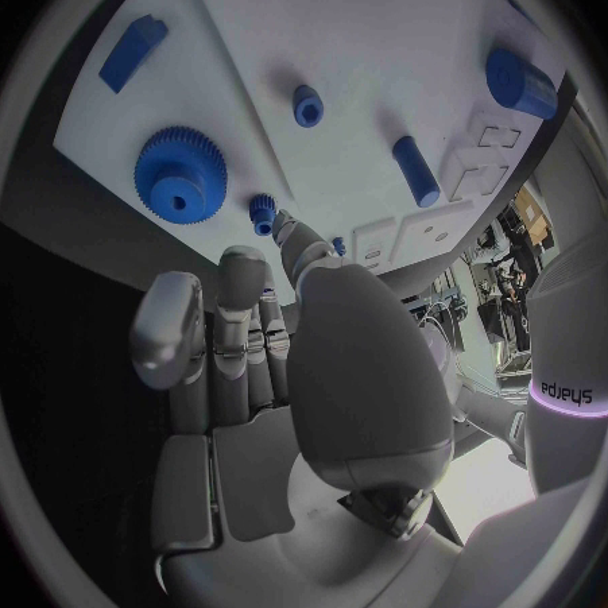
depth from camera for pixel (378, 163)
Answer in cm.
It's 10.5 cm away.
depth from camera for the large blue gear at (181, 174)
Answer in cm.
It's 7.6 cm away.
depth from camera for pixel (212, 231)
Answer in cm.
It's 14.7 cm away.
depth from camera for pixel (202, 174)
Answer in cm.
It's 8.6 cm away.
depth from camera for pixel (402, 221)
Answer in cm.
It's 19.3 cm away.
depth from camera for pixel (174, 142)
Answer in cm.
It's 6.5 cm away.
